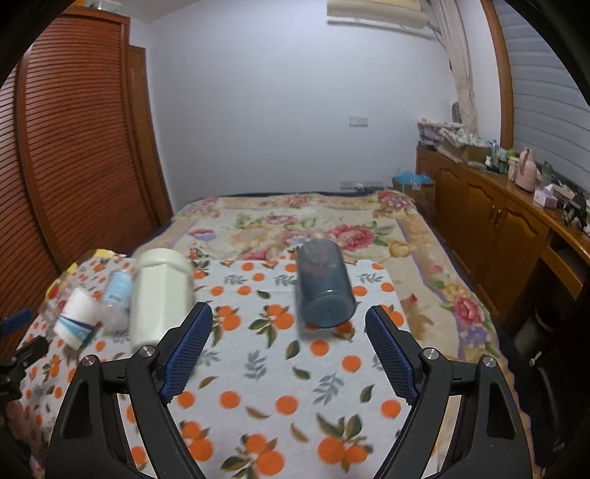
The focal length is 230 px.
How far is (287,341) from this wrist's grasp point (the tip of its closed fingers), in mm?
133

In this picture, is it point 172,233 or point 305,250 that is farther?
point 172,233

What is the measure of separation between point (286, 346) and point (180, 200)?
2.433 meters

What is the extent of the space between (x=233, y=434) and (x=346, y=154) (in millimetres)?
2088

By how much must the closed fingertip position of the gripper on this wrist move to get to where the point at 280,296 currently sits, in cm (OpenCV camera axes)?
(-1.3, 3.4, 17.3)

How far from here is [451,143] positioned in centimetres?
118.6

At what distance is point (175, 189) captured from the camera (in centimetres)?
219.6

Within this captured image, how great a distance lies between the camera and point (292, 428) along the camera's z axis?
0.505 ft

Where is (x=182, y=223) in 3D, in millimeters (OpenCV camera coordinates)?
(-568, -114, 1115)

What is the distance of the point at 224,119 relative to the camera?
1788mm

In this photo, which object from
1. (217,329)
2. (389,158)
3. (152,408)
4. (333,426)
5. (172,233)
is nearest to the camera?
(152,408)

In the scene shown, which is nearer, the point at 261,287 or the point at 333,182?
the point at 261,287

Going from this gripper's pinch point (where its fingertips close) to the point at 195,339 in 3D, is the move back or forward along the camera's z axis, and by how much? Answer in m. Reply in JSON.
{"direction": "back", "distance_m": 0.040}

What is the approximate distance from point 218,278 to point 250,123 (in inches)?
73.31

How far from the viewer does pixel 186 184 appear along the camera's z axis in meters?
2.158

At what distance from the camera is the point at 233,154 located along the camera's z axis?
1.973m

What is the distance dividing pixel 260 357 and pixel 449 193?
5.531 ft

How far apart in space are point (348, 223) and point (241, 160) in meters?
1.404

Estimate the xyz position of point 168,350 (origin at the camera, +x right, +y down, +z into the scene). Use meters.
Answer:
(-0.046, 0.040, 0.071)

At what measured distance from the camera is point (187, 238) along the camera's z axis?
942mm

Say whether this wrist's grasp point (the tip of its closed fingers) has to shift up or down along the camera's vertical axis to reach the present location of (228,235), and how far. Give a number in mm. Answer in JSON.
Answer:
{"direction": "up", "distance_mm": 78}

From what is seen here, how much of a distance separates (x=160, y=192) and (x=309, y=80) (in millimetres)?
1761

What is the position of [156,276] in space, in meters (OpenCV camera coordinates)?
(-0.152, 0.036, 0.227)

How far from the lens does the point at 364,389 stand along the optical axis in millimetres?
180

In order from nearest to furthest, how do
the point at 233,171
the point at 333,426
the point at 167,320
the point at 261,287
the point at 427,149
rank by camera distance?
the point at 333,426 < the point at 167,320 < the point at 261,287 < the point at 427,149 < the point at 233,171

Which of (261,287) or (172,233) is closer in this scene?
(261,287)

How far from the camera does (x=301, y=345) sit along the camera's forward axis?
0.234 meters
